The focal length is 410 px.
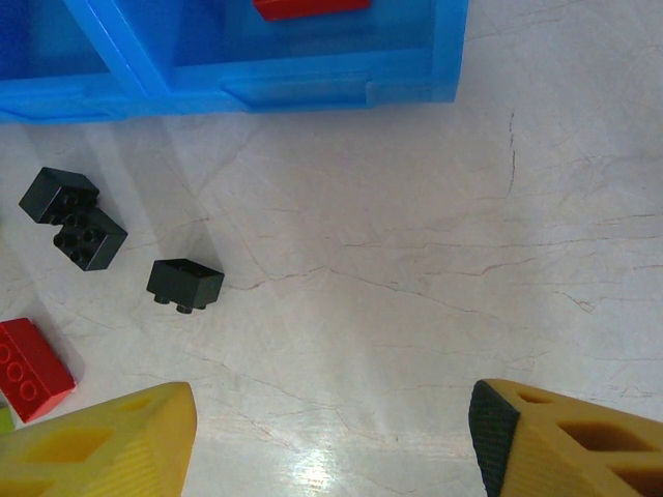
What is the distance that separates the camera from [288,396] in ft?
0.832

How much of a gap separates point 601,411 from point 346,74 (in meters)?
0.164

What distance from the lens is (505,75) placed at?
0.727 feet

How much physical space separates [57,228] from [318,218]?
194mm

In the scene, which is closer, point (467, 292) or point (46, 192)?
point (467, 292)

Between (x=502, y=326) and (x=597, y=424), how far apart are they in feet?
0.534

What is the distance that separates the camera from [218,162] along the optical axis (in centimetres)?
26.1

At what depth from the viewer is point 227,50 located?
0.254 metres

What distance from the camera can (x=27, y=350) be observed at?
0.903ft

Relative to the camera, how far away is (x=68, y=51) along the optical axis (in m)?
0.281

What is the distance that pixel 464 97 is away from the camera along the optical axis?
0.744 feet

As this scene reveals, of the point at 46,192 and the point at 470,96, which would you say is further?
the point at 46,192

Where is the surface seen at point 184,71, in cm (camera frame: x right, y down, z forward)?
(-7.1, -9.0, 20.4)

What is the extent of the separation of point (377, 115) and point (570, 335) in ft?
0.532

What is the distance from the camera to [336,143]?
24.4 centimetres

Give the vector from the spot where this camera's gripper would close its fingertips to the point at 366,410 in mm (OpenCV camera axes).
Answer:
(22, 61, 150)

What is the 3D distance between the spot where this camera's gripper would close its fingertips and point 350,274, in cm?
15.2

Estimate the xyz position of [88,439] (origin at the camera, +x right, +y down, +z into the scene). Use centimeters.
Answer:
(-4.1, 3.3, 7.0)

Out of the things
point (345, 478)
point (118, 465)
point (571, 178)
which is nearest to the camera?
point (118, 465)

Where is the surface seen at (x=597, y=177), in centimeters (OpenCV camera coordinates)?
(14.3, -3.8, 21.2)

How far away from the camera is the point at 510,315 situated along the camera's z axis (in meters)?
0.223

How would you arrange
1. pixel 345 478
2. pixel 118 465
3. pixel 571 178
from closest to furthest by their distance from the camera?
pixel 118 465 → pixel 571 178 → pixel 345 478

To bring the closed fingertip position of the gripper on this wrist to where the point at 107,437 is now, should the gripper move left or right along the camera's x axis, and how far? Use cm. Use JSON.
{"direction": "left", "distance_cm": 3.8}

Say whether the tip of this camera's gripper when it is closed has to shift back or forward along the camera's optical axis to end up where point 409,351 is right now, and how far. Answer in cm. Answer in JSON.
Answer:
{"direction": "forward", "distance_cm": 14.3}

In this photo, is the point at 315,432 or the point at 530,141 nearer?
the point at 530,141

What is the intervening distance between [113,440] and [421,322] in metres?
0.192

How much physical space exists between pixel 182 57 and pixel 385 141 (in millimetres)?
119
